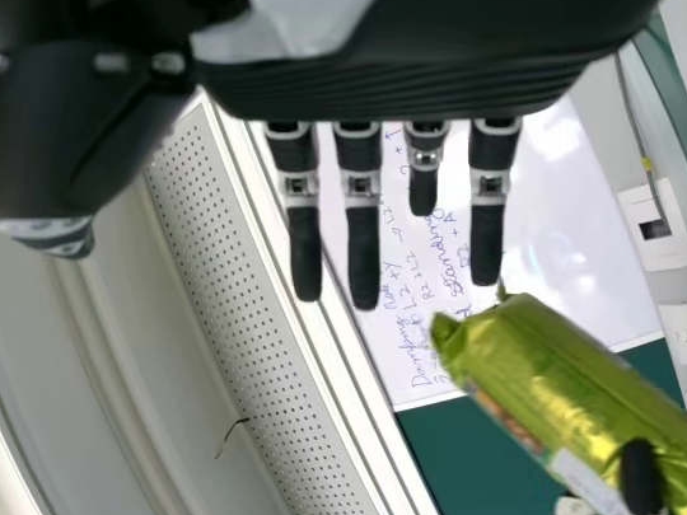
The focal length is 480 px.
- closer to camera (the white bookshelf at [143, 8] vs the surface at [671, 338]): Can't see any white bookshelf.
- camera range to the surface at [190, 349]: 0.899 m.
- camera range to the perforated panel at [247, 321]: 0.866 m.
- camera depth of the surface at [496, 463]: 0.697 m.
